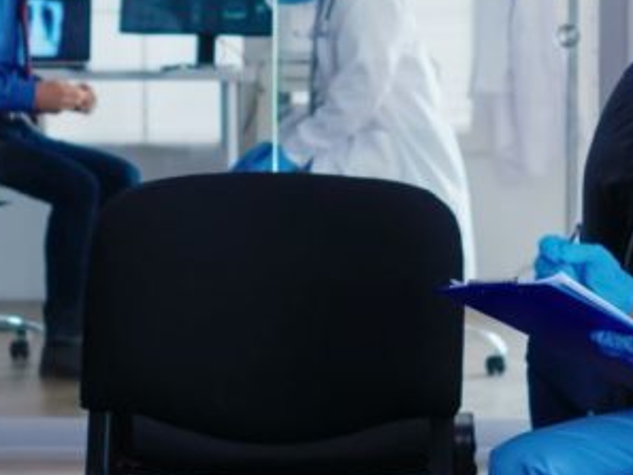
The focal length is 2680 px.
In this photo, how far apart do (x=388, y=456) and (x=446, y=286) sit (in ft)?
1.41

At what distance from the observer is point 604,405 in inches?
143

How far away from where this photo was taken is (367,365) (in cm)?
328

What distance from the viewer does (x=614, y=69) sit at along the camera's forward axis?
586cm

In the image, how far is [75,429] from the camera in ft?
19.8

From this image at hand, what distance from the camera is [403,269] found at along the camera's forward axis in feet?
10.7

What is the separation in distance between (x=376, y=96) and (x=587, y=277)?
301cm

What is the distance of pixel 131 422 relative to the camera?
3.39 meters

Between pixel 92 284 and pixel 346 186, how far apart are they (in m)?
0.33

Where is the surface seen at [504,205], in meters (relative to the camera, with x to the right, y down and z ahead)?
(0.42, -0.07, 6.00)

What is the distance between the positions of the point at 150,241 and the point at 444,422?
0.42m

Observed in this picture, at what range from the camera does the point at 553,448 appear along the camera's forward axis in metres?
2.90

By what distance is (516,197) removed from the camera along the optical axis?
599 centimetres

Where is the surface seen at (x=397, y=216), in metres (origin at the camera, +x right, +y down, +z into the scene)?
(0.10, -0.03, 3.29)

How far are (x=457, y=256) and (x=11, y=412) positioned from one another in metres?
2.99

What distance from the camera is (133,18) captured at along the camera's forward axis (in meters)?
5.97

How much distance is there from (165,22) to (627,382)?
3.23 metres

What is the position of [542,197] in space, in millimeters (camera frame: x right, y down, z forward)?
(505, -90, 5982)
